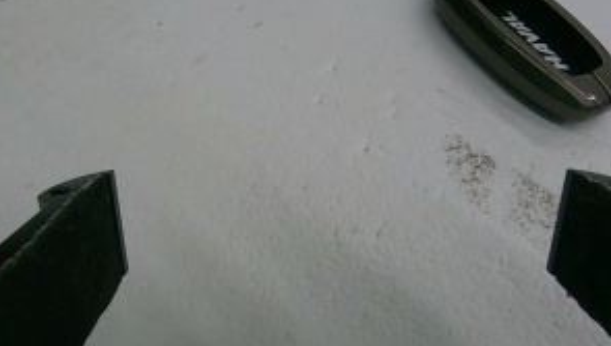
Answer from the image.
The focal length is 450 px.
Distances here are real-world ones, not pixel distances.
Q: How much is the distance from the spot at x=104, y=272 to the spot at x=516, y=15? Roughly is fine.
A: 18 centimetres
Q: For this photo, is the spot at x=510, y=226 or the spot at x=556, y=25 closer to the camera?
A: the spot at x=510, y=226
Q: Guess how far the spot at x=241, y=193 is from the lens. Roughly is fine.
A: 15 centimetres
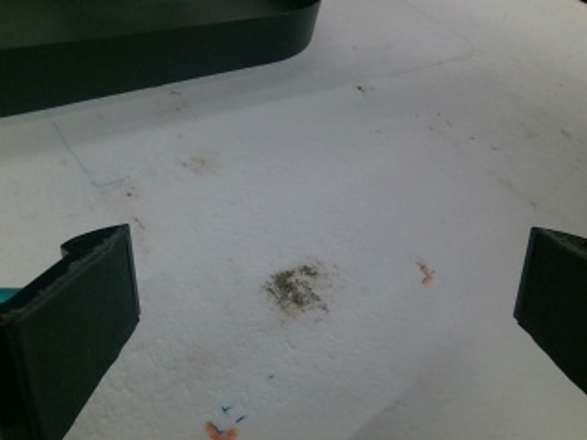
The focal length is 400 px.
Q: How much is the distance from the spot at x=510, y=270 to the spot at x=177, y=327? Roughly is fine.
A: 14 centimetres
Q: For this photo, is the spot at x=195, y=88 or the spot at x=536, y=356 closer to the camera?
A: the spot at x=536, y=356
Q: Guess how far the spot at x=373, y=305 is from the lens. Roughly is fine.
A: 15 centimetres
